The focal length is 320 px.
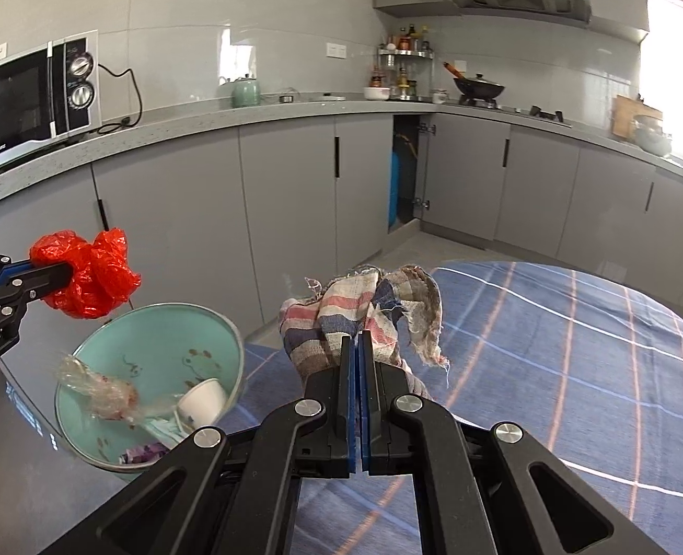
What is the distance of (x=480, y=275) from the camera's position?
0.375 meters

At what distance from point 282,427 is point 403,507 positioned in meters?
0.146

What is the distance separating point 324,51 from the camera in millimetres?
1538

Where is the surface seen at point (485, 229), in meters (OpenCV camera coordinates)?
(0.824, -0.272, 1.710)

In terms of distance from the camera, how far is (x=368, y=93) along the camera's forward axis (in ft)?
5.237

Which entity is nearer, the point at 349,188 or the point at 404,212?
the point at 349,188

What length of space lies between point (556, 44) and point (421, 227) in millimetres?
1614

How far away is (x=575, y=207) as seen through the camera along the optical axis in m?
1.316

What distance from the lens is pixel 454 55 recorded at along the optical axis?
5.839ft

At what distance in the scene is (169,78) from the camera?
992 millimetres

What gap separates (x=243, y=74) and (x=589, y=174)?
175.8cm

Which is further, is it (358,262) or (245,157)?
(358,262)

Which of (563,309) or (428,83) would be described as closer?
(563,309)

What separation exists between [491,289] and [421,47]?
7.242ft

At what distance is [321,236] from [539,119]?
1236 millimetres

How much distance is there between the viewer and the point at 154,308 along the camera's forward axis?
0.350 m

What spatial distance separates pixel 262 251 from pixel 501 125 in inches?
52.66

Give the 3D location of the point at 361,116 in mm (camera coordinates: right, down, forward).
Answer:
(74, -618, 1134)

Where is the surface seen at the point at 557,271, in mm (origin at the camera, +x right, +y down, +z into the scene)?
(302, -5, 380)

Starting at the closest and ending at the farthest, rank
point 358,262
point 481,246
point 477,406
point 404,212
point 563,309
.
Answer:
point 477,406 → point 563,309 → point 358,262 → point 481,246 → point 404,212

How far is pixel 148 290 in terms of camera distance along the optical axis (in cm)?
71.5

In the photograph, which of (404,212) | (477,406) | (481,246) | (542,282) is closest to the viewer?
(477,406)

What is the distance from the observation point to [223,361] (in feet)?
1.226
